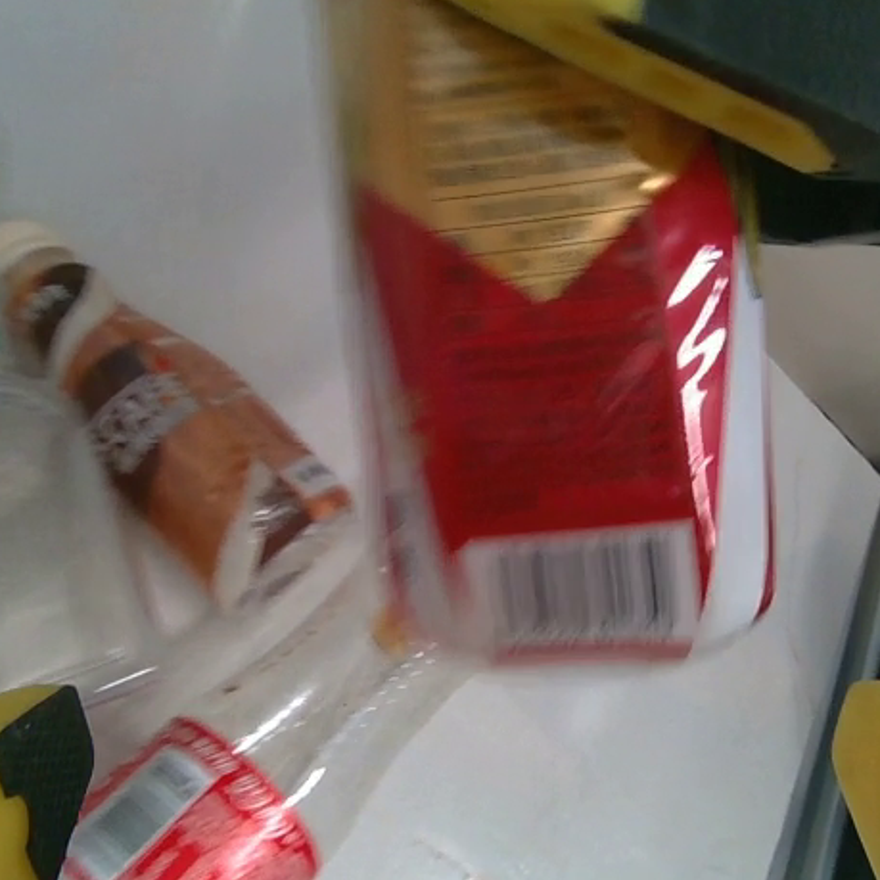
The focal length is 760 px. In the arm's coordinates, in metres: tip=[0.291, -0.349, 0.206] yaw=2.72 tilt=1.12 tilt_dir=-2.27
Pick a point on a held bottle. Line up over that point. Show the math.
Held bottle: pixel (562, 405)
Going straight down, the gripper lands at: (211, 835)
Gap right in the image ≈ 0.007 m
Gap up in the image ≈ 0.039 m
Image right, in the arm's axes = (cos(yaw), sin(yaw)) = (cos(2.72), sin(2.72)) = (-0.912, 0.409)
Image up, in the arm's axes = (-sin(yaw), cos(yaw)) = (-0.409, -0.912)
Move = gap right × image right + gap up × image up = 0.007 × (-0.912, 0.409) + 0.039 × (-0.409, -0.912) = (-0.022, -0.033) m
New position = tip + move = (0.291, -0.349) + (-0.022, -0.033) = (0.269, -0.382) m
Length of the move = √((-0.022)² + (-0.033)²) = 0.040 m
Lined up already (within 0.02 m)? 0.040 ≥ 0.02, so no
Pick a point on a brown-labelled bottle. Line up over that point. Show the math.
Brown-labelled bottle: pixel (162, 434)
Going straight down, the gripper lands at: (211, 835)
Gap right in the image ≈ -0.033 m
Gap up in the image ≈ 0.111 m
Image right, in the arm's axes = (cos(yaw), sin(yaw)) = (cos(2.72), sin(2.72)) = (-0.912, 0.409)
Image up, in the arm's axes = (-sin(yaw), cos(yaw)) = (-0.409, -0.912)
Move = gap right × image right + gap up × image up = -0.033 × (-0.912, 0.409) + 0.111 × (-0.409, -0.912) = (-0.015, -0.115) m
New position = tip + move = (0.291, -0.349) + (-0.015, -0.115) = (0.276, -0.464) m
Length of the move = √((-0.015)² + (-0.115)²) = 0.116 m
Lined up already (within 0.02 m)? 0.116 ≥ 0.02, so no
